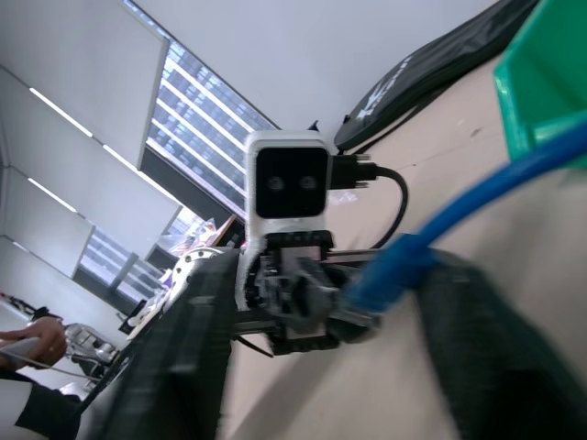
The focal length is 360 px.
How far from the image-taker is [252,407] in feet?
1.04

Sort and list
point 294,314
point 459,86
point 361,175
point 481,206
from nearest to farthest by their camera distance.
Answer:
1. point 481,206
2. point 294,314
3. point 361,175
4. point 459,86

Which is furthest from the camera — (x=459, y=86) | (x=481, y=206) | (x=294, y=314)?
(x=459, y=86)

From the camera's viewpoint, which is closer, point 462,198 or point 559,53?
point 462,198

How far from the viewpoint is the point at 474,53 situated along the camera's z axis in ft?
1.31

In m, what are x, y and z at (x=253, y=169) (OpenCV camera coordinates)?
(-0.017, -0.025, 0.181)

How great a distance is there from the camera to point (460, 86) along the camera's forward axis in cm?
42.9

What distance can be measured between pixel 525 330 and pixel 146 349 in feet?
0.23

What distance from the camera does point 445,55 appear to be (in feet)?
1.49

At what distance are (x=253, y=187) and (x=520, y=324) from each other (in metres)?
0.14

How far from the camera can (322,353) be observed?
276mm

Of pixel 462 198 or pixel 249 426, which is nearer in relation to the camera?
pixel 462 198

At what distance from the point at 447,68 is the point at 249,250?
15.02 inches

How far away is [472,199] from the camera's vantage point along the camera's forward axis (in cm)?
7.9

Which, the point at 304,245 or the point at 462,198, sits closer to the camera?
the point at 462,198

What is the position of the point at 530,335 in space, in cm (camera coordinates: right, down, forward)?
(4.6, 2.2, 6.8)

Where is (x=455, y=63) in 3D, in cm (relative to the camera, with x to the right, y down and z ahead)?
(19.7, -18.5, 42.5)

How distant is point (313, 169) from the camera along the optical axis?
0.617 ft

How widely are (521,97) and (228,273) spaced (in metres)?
0.18

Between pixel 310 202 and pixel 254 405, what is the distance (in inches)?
8.44

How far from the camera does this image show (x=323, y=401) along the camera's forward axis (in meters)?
0.24

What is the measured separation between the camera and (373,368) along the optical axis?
0.700 feet

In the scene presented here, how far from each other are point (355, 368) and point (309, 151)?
0.14 m
